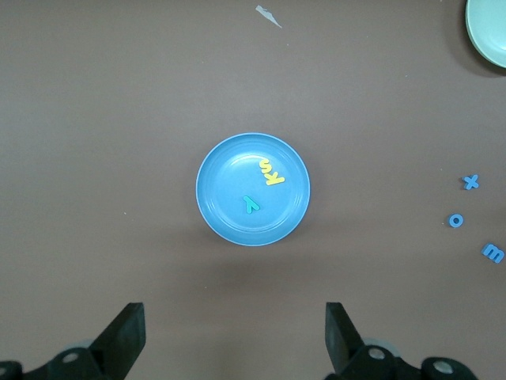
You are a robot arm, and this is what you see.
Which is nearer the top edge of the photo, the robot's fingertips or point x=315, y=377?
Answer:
The robot's fingertips.
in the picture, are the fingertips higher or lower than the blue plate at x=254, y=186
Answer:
Lower.
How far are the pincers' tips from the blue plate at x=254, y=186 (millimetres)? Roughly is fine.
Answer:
384mm.
